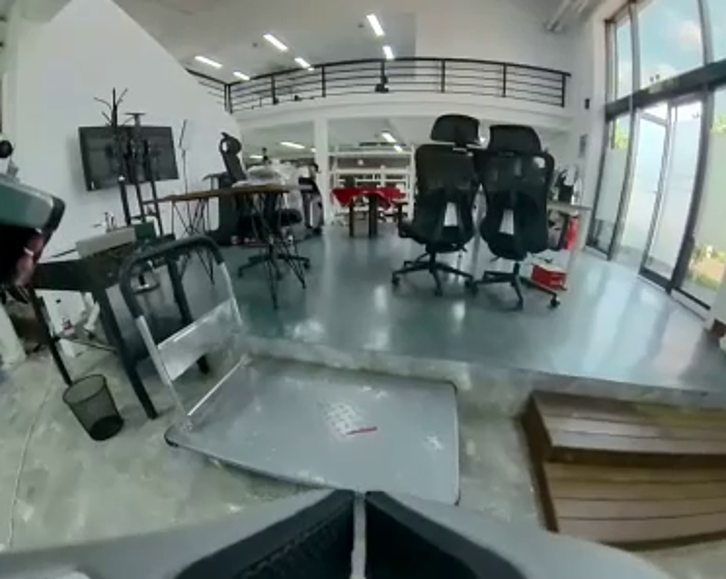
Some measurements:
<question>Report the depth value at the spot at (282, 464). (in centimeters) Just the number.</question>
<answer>83.1</answer>
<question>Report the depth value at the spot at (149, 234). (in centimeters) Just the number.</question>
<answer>130.3</answer>
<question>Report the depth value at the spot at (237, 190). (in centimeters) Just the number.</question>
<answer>154.8</answer>
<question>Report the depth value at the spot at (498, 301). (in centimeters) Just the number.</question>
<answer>198.6</answer>
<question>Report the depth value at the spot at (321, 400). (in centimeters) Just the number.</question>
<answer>114.7</answer>
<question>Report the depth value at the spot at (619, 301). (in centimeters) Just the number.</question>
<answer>218.3</answer>
